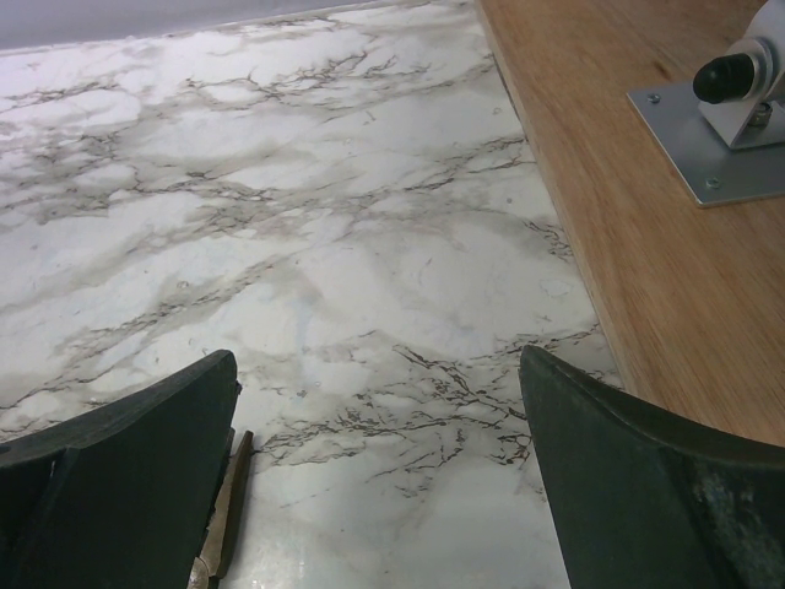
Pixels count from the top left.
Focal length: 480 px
How far away along the pointing direction is the wooden board at pixel 685,279 from the gripper fingertips in mm? Tell me briefly.
It's 69 millimetres.

What's the horizontal offset of the wooden board at pixel 685,279 from the tool tip in this view in mm? Tell me briefly.
My estimate is 142 millimetres to the right.

